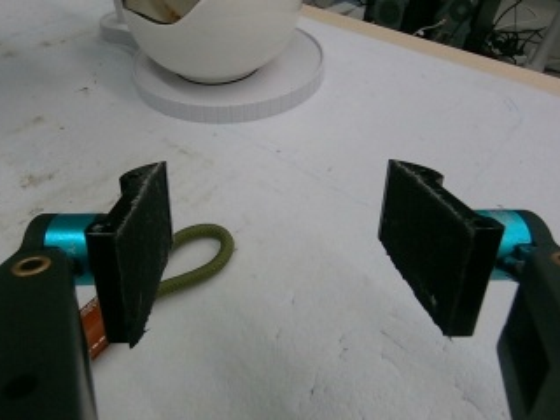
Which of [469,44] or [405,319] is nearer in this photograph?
[405,319]

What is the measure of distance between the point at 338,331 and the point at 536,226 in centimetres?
10.8

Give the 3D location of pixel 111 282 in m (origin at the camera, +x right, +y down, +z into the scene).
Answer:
(-0.034, 0.015, 0.074)

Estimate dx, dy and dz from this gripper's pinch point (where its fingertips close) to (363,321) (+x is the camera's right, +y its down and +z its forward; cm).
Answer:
(3.9, 4.5, 6.8)

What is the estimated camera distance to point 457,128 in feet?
0.939

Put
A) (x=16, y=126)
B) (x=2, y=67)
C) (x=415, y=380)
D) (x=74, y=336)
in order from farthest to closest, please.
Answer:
(x=2, y=67)
(x=16, y=126)
(x=415, y=380)
(x=74, y=336)

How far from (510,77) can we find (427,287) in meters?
0.335

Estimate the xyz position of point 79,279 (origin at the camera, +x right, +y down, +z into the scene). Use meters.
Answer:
(-0.043, 0.015, 0.078)

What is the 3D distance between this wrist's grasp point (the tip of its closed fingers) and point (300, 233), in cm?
10.3

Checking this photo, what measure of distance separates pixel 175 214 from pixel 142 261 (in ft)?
0.455

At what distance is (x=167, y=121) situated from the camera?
28.5 centimetres

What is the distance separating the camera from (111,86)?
32.1 cm

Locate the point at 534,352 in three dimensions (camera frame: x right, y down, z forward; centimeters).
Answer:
(4.3, 2.4, 6.9)

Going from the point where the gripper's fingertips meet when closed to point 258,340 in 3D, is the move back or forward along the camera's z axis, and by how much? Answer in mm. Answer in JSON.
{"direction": "forward", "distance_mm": 59}

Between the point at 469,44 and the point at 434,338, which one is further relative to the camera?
the point at 469,44

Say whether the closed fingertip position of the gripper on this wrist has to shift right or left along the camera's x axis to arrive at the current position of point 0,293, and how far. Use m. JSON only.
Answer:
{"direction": "left", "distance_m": 0.045}

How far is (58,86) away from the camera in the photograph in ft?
1.049

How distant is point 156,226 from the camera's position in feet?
0.323

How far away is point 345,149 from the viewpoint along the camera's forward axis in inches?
10.47

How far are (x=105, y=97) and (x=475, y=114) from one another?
0.294m

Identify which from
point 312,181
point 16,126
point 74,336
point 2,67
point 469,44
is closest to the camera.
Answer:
point 74,336

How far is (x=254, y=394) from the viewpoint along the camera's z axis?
15.6 cm

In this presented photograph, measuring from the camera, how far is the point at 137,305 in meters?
0.082

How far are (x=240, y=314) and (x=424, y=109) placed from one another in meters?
0.218

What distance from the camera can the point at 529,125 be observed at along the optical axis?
28.9 centimetres

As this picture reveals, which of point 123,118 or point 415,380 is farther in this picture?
point 123,118

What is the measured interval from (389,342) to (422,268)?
93mm
